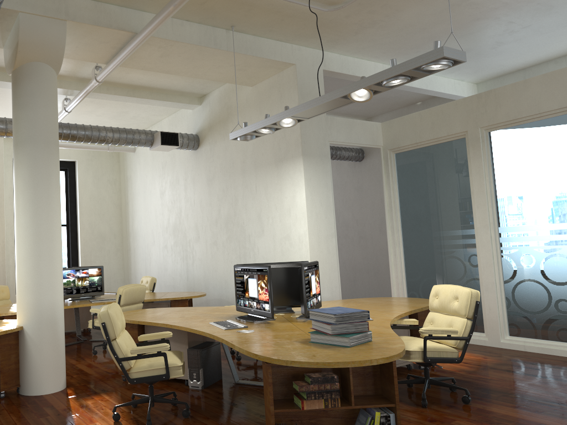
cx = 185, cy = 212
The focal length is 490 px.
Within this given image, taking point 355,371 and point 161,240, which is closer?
point 355,371

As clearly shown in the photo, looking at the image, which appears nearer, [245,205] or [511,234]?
[511,234]

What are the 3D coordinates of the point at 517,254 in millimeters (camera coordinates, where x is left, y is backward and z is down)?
(-4289, -6333, 539)

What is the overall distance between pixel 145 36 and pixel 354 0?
8.42 ft

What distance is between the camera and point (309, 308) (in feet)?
15.7

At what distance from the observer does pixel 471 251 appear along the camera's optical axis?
22.5 feet

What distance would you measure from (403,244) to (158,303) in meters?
4.06

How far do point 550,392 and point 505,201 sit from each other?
278 centimetres

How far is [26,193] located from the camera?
548cm

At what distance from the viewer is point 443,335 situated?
454 centimetres

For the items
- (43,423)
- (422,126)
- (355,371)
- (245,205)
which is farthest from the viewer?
(245,205)

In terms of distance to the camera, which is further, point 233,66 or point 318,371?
point 233,66

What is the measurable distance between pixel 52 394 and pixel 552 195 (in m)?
6.35

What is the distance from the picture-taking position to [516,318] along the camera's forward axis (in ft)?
20.8

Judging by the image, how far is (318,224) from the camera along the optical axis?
7153 mm

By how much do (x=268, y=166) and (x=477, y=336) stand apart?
378 cm

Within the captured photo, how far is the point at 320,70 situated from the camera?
7474 millimetres

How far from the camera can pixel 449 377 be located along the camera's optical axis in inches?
185

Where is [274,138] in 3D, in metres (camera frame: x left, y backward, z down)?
(-1.39, -7.66, -1.16)

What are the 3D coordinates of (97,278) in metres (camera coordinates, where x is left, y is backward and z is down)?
(1.53, -8.52, 1.14)

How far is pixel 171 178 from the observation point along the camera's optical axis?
34.8ft

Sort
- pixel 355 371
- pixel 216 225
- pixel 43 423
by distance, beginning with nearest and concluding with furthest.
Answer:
pixel 355 371, pixel 43 423, pixel 216 225

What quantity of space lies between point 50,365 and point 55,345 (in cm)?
21
